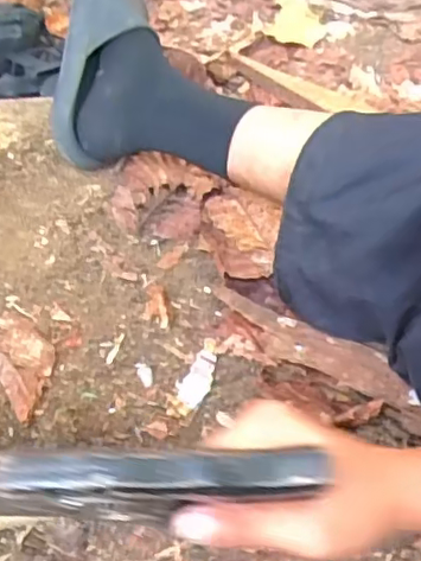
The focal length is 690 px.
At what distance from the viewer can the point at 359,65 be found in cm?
112.3

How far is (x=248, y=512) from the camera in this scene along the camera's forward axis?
1.180 ft

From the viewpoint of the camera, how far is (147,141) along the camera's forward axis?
0.76 meters

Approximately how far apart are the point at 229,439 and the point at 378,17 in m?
1.03

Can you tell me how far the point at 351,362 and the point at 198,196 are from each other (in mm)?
285

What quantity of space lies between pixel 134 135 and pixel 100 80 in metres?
0.09

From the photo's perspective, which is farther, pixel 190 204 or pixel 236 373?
pixel 190 204

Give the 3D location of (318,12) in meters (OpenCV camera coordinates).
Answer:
(0.187, -0.466, 1.215)

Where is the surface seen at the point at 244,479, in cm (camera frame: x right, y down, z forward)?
(1.7, 10.1, 35.3)

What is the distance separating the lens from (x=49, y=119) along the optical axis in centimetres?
81.5

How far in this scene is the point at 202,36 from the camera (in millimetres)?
1165

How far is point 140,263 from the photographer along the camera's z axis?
734 millimetres

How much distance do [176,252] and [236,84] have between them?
399 mm

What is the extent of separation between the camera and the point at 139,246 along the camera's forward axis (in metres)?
0.75

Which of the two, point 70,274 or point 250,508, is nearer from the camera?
point 250,508

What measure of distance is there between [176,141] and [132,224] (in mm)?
103

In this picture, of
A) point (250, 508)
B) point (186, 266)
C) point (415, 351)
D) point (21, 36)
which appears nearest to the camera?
point (250, 508)

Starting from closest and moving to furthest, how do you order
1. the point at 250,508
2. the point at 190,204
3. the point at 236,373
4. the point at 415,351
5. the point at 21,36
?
the point at 250,508
the point at 415,351
the point at 236,373
the point at 190,204
the point at 21,36

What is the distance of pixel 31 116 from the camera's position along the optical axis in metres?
0.80

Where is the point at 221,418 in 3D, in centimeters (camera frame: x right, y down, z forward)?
(0.9, 11.9, 60.2)

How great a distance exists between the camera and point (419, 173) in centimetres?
57.7

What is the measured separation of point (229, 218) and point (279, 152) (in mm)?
133

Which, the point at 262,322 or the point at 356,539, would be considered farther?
the point at 262,322
